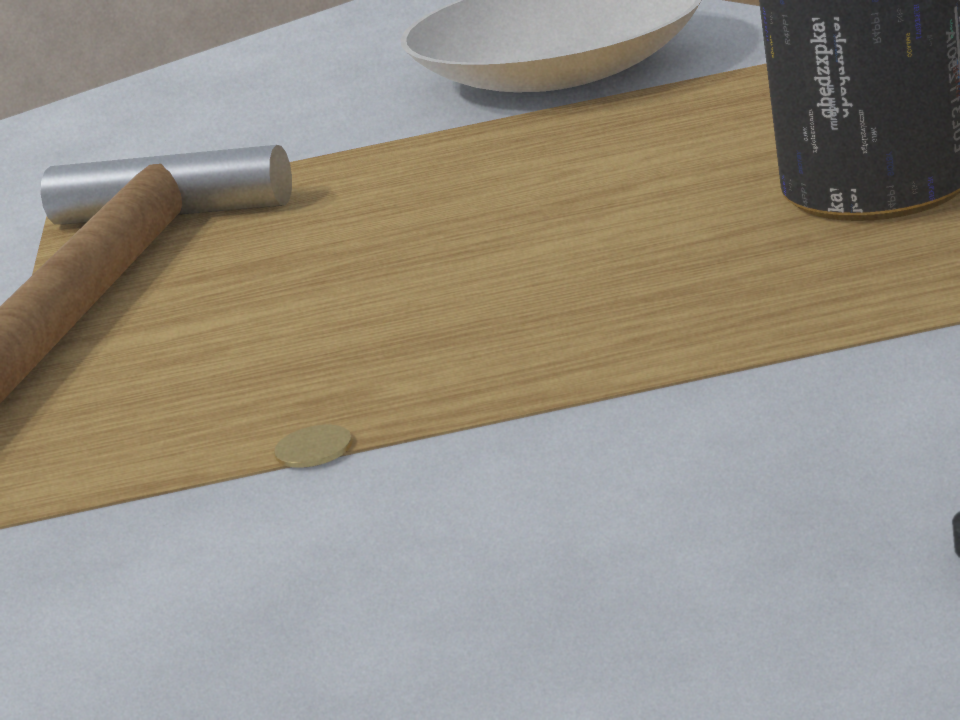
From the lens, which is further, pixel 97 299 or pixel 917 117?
pixel 97 299

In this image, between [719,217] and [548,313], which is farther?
[719,217]

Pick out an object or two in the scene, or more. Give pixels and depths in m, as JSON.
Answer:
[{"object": "coin", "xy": [313, 446], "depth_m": 0.626}]

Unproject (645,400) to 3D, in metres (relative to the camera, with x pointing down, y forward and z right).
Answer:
(0.013, 0.621, 0.053)

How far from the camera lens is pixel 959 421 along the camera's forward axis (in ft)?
1.88

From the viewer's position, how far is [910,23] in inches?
26.97

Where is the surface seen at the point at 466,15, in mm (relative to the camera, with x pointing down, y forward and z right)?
(-179, 1007, -7)

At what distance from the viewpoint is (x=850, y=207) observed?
716 millimetres

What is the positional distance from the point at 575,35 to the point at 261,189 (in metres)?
0.24

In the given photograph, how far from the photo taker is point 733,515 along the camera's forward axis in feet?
1.79

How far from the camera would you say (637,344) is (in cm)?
65.8

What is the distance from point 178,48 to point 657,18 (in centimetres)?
243.2

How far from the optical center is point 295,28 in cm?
113.6

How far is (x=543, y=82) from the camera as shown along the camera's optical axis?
2.976ft

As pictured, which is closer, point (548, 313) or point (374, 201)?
point (548, 313)

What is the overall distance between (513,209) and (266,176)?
0.375 feet

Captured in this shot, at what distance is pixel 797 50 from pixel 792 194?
6.0cm

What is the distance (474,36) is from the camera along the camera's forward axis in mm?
1001
